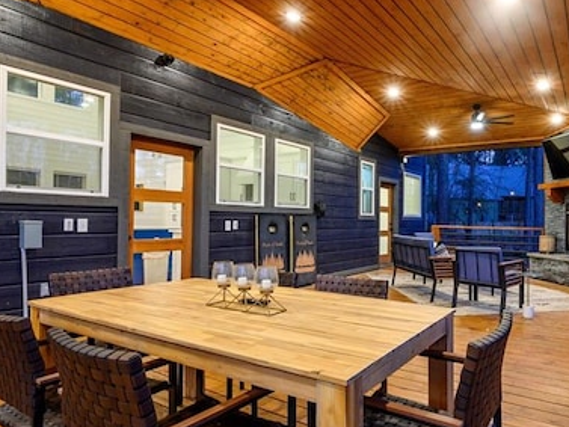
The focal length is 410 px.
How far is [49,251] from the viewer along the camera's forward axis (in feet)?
13.7

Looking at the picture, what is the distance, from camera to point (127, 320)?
1.80 meters

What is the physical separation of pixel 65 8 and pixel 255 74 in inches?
88.6

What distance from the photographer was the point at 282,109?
6.48 m

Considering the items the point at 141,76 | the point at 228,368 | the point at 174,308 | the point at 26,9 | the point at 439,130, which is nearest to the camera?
the point at 228,368

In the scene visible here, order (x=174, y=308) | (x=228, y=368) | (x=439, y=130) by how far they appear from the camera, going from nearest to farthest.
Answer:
1. (x=228, y=368)
2. (x=174, y=308)
3. (x=439, y=130)

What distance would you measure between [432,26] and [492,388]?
3566mm

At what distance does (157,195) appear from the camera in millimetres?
5126

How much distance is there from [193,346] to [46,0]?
153 inches

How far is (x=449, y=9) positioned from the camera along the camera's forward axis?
3.42 metres

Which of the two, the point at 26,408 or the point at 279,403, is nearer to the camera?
the point at 26,408

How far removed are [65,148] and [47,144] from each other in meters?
0.17

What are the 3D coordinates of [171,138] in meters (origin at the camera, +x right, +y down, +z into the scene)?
(-1.24, -0.86, 5.04)

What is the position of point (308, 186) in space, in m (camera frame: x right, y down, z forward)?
(0.46, -0.46, 7.00)

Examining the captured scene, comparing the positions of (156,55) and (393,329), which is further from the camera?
(156,55)

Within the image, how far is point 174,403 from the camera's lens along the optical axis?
2079mm

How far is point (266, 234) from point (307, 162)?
1.58 meters

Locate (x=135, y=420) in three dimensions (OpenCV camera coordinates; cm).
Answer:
(-37, 54, 115)

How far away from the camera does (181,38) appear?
483 cm

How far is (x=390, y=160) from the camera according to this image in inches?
364

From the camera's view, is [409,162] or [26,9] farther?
[409,162]

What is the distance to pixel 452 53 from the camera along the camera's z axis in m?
4.37

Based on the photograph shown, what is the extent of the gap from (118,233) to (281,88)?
3.06 metres
